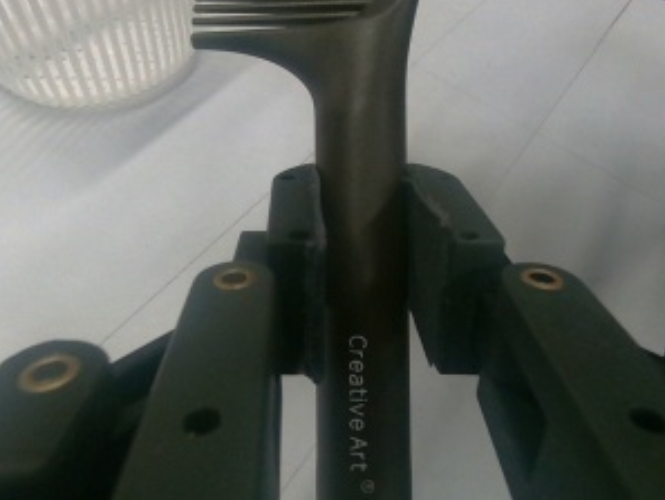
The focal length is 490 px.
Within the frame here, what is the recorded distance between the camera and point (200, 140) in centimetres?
26.3

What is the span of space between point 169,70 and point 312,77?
0.210 m

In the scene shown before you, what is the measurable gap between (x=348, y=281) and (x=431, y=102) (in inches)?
9.61

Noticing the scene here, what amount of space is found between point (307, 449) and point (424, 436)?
0.154ft

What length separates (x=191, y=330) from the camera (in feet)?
0.219

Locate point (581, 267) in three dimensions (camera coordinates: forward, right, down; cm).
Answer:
(25.2, 12.9, 0.9)

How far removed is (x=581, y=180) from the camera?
28.9 centimetres

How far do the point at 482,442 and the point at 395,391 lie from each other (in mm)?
123

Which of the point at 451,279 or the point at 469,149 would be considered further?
the point at 469,149

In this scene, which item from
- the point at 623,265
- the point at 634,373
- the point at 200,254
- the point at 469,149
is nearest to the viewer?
the point at 634,373

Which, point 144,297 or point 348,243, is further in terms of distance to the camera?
point 144,297

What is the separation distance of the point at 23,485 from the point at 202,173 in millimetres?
217

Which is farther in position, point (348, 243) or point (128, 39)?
point (128, 39)

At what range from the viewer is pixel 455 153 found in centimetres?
28.5

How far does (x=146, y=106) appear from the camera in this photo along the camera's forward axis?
0.270 metres

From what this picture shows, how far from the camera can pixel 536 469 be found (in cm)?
6.4

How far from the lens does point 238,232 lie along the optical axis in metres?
0.234

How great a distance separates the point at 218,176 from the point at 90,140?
2.76 inches

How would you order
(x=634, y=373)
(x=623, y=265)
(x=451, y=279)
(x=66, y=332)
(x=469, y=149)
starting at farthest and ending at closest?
1. (x=469, y=149)
2. (x=623, y=265)
3. (x=66, y=332)
4. (x=451, y=279)
5. (x=634, y=373)

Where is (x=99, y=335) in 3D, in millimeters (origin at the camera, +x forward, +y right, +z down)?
(197, -95, 35)

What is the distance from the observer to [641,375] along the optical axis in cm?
5.9

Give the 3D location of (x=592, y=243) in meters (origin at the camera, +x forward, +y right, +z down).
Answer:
(0.263, 0.140, -0.004)

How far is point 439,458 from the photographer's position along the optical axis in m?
0.190
